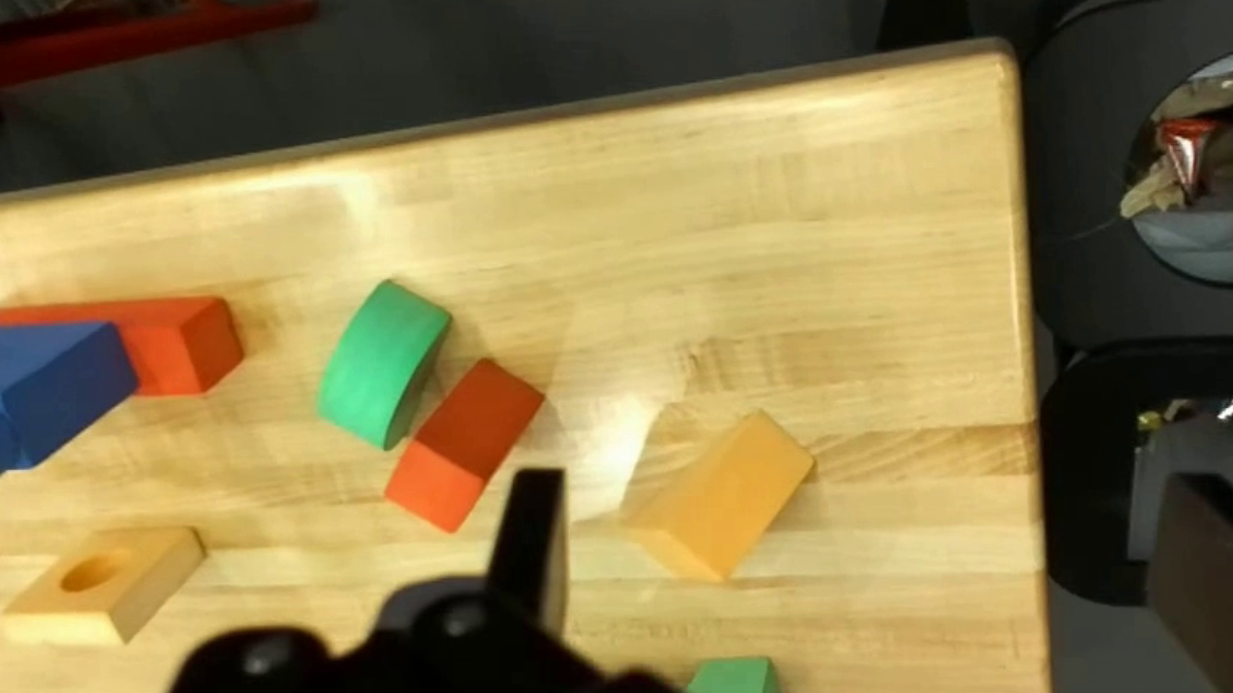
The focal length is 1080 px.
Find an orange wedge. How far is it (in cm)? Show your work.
Location: (723, 495)
Endpoints: (688, 466), (763, 533)
Apparent span = sqrt((763 - 688)^2 + (533 - 466)^2) = 101 px
Actual span: about 4.7 cm
Distance = focal length * actual span / apparent span = 1080 * 4.7 / 101 = 50.3 cm
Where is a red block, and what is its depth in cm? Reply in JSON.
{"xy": [465, 444], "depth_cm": 46.3}
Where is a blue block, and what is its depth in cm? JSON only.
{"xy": [11, 382], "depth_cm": 45.0}
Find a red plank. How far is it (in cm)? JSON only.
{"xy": [191, 342], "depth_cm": 50.8}
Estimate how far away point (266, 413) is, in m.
0.560
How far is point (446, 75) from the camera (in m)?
1.526
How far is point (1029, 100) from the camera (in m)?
0.854
